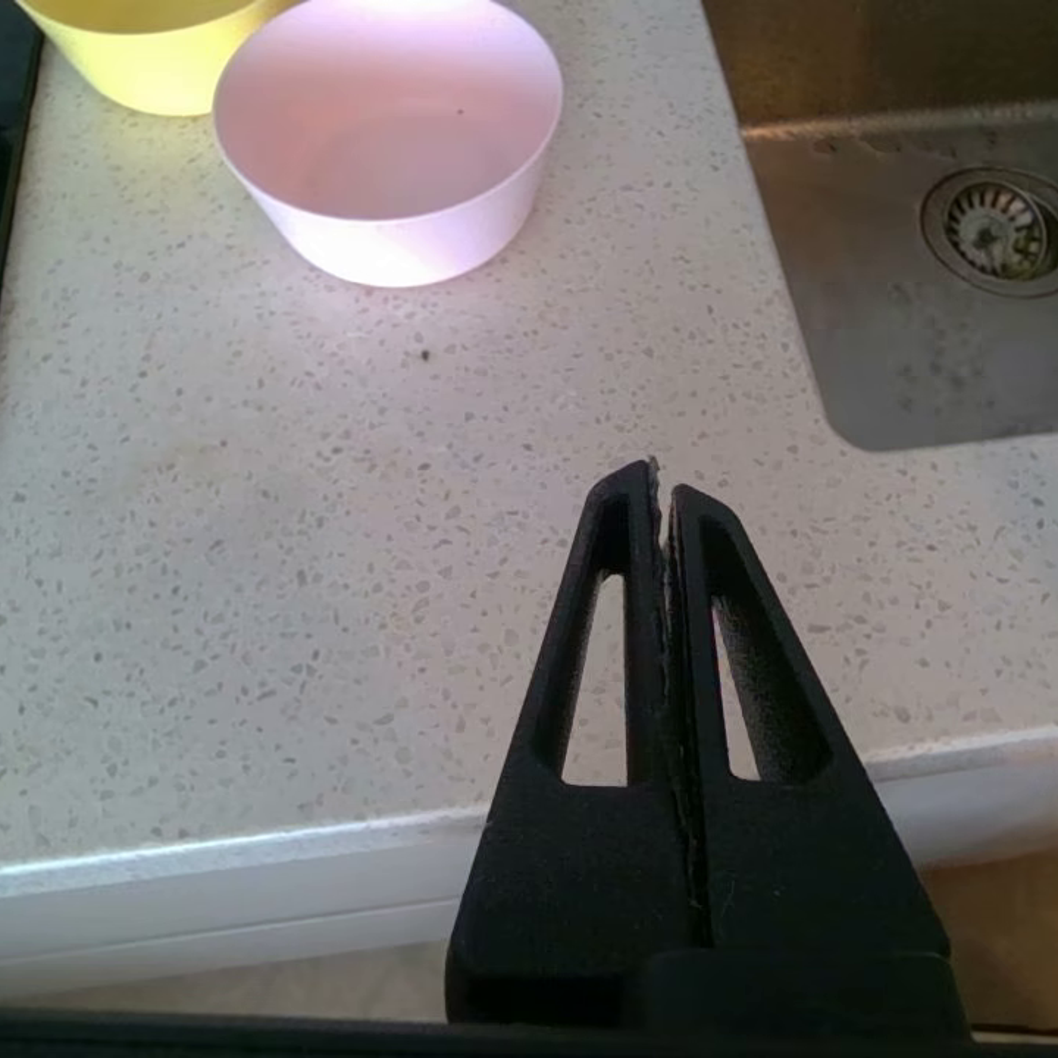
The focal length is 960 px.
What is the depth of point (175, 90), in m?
0.37
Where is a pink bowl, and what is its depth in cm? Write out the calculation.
Position in the image: (390, 140)
Opposite edges: (218, 144), (550, 144)
Span in pixels = 550 - 218 = 332 px
Real span: about 11.5 cm
Depth = focal length * real span / span in pixels = 960 * 11.5 / 332 = 33.3 cm
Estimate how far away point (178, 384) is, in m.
0.33
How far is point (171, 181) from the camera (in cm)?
37.1
